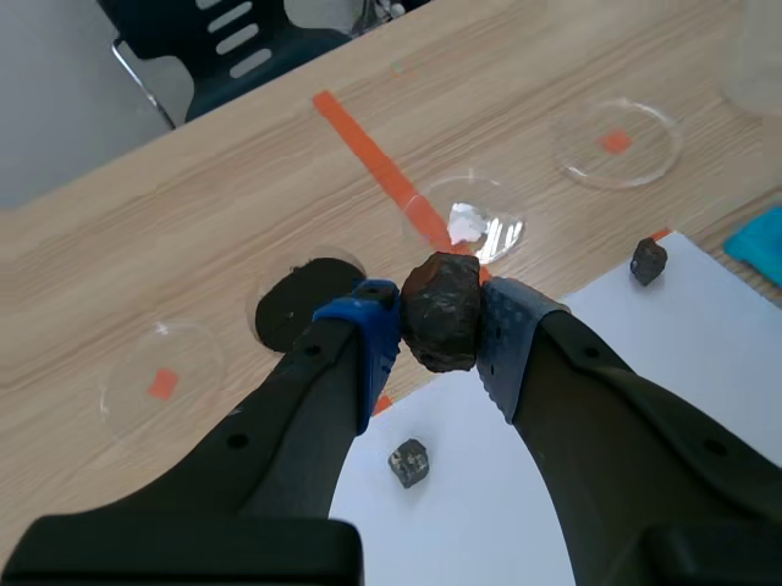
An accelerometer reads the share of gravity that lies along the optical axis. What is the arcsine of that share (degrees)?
55

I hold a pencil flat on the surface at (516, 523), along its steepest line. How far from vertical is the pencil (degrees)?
89

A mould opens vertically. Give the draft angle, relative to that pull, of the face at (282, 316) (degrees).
88

